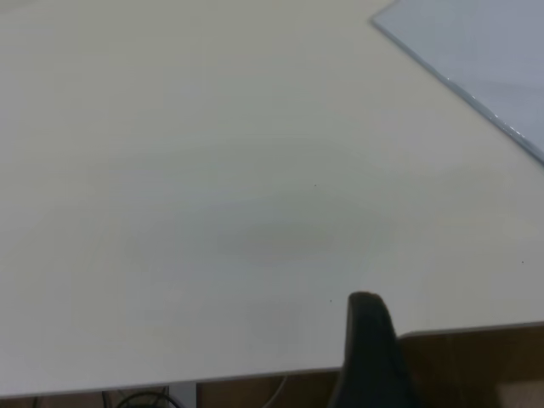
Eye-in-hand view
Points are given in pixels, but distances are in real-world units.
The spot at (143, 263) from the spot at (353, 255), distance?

Approximately 20.0 centimetres.

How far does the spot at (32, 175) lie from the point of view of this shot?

Approximately 53.5 centimetres.

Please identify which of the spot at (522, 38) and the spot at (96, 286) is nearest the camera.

The spot at (96, 286).

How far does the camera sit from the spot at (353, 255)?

Approximately 49.8 centimetres.

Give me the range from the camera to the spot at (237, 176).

Approximately 53.4 centimetres.

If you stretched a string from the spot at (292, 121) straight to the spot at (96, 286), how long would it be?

Approximately 26.0 centimetres.

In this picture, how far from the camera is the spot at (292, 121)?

Approximately 56.1 centimetres.

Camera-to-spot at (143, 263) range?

Approximately 49.5 centimetres.

